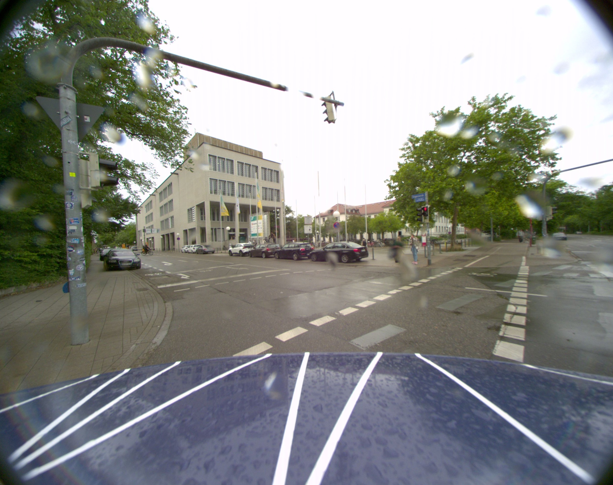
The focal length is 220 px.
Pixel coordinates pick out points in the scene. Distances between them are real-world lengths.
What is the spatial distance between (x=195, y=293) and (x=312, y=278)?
14.7 ft

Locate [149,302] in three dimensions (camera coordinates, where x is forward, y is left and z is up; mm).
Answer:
(6791, 4997, -1809)

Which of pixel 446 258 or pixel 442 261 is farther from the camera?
pixel 446 258

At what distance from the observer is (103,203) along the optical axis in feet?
66.8

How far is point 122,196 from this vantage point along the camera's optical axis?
48852 mm

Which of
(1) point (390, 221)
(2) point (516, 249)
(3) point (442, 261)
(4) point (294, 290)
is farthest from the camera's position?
(1) point (390, 221)

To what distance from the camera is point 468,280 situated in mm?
7271

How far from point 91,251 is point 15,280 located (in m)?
9.65

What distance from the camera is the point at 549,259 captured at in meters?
12.3

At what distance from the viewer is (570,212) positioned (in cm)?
5714

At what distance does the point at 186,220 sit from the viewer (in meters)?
46.2

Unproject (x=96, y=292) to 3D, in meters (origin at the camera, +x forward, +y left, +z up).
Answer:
(8.19, 8.05, -1.81)

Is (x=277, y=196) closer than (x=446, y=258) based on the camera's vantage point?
No

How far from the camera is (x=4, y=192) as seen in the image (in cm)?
862

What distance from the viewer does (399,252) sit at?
12.8m

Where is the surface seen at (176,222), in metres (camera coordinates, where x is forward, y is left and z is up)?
(51.89, 31.61, 5.51)

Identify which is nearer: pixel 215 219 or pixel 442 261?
pixel 442 261

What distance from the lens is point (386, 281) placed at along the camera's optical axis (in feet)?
25.9

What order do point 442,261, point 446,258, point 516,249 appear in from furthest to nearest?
1. point 516,249
2. point 446,258
3. point 442,261

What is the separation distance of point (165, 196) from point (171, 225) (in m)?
8.32

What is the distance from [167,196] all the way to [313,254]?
48.0m

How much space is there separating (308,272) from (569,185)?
82660 mm

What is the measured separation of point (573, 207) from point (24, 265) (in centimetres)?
9517
